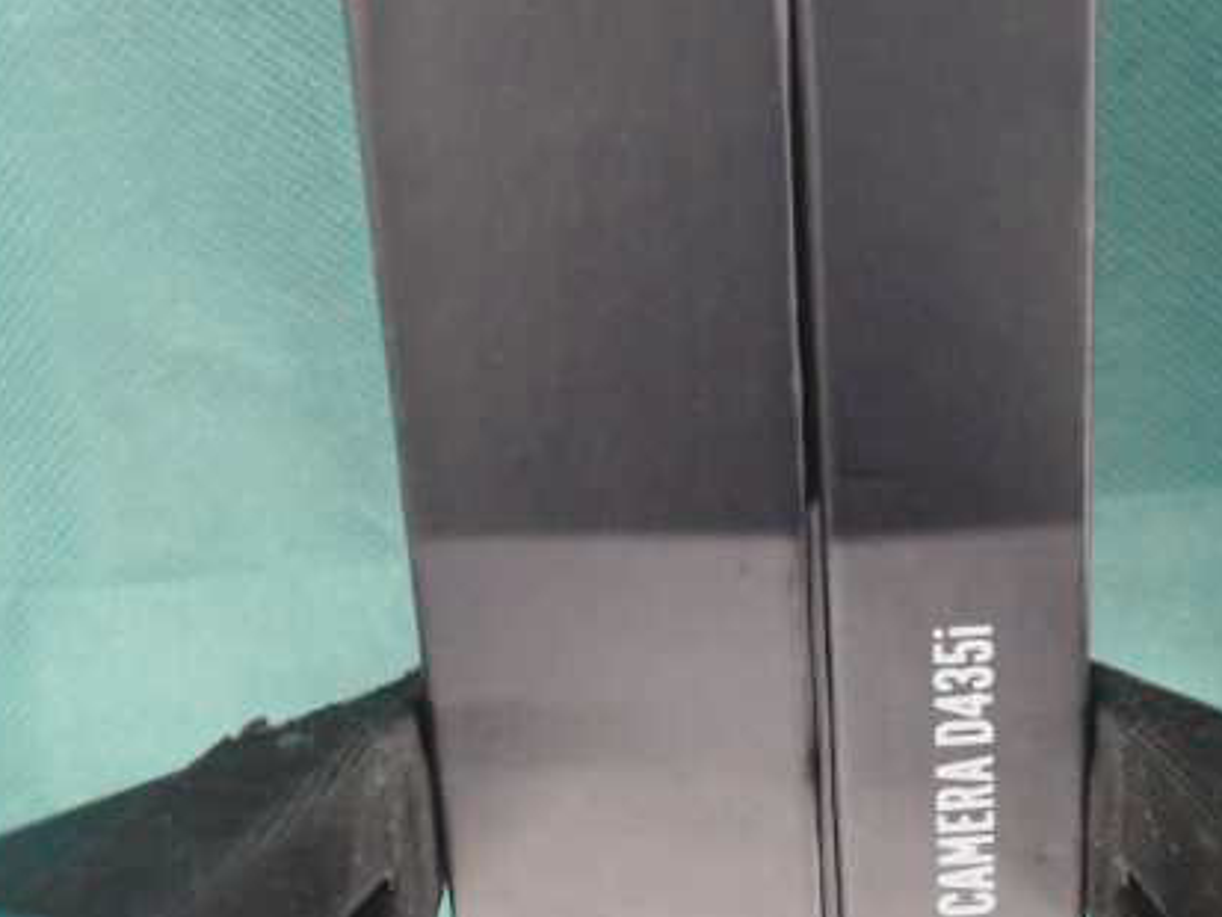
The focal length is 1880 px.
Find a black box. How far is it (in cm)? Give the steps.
Pixel: (945, 48)
Edge pixels: (829, 612), (1084, 612)
Size in pixels = 1084 − 829 = 255 px
Physical size ≈ 1.9 cm
Distance = focal length × physical size / size in pixels = 1880 × 1.9 / 255 = 14.0 cm
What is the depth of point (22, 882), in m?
0.11
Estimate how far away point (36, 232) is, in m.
0.23
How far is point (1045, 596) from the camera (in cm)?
14.3
